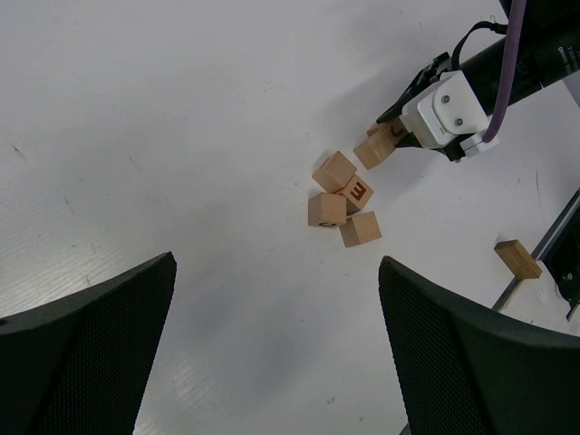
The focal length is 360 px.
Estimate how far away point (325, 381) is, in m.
0.351
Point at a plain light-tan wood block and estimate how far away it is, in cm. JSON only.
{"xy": [361, 230], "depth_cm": 36.8}
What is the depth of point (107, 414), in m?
0.097
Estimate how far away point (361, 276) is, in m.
0.392
